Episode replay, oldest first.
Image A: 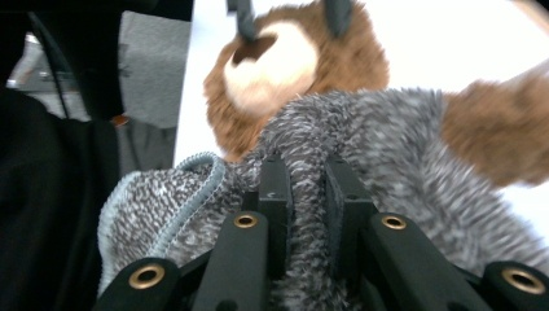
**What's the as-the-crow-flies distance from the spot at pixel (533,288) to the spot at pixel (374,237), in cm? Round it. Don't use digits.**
three centimetres

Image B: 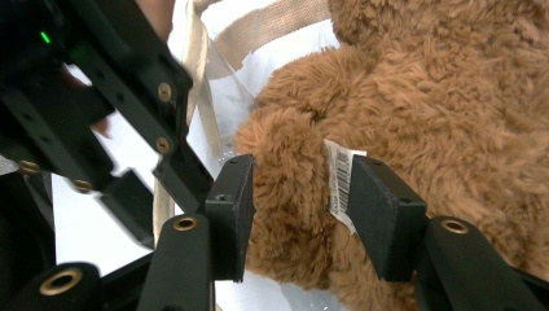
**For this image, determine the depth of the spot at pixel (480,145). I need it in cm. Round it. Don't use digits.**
twelve centimetres

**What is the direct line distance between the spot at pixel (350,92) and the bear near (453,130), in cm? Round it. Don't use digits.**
five centimetres

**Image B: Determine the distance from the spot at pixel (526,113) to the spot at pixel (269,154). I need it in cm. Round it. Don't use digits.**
twelve centimetres

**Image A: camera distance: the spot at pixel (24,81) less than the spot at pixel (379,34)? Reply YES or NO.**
NO

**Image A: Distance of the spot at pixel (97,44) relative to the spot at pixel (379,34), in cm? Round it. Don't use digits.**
thirty-eight centimetres

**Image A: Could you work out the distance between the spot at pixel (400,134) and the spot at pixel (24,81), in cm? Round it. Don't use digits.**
one hundred fifty-one centimetres

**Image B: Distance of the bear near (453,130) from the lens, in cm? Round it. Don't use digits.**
thirteen centimetres

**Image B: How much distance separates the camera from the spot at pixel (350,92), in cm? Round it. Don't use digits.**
fifteen centimetres

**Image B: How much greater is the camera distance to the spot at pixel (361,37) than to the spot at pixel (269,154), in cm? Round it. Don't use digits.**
two centimetres

